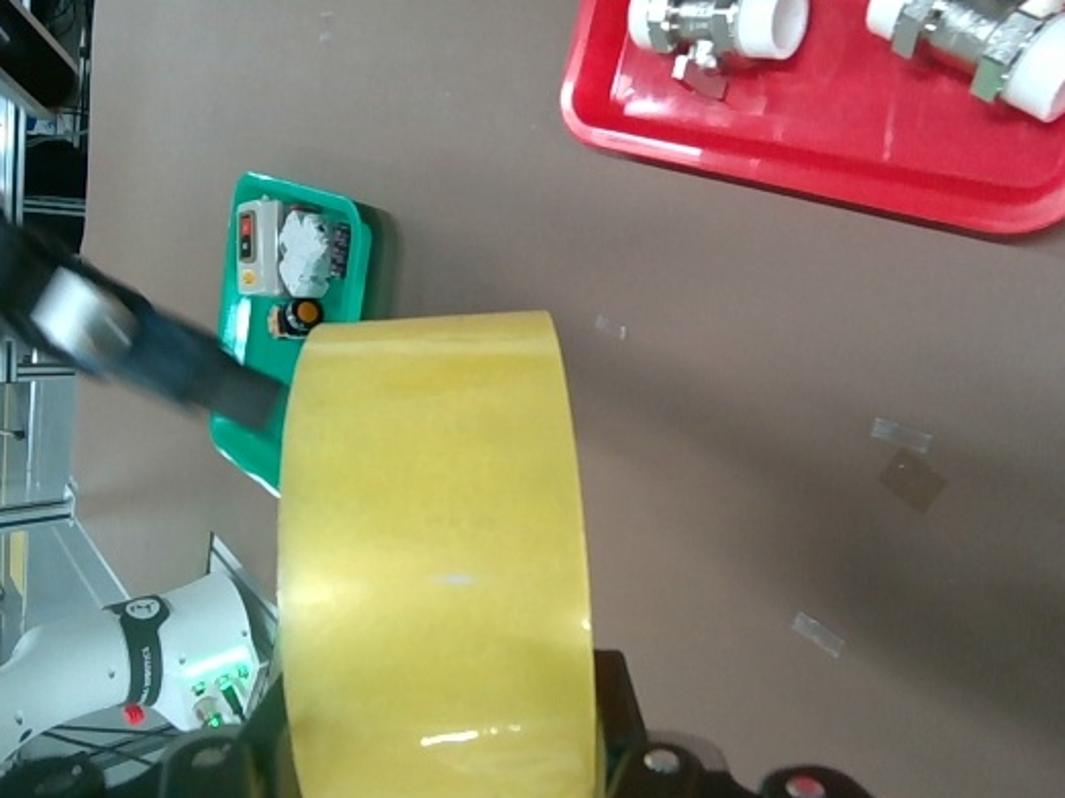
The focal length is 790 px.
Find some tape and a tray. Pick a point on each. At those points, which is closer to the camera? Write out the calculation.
Tape: at (437, 639), depth ≈ 14.7 cm
Tray: at (859, 125), depth ≈ 43.4 cm
Compare the depths: 14.7 < 43.4
Closer: tape
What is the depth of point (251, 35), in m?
0.902
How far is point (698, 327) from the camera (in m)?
0.517
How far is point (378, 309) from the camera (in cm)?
76.2
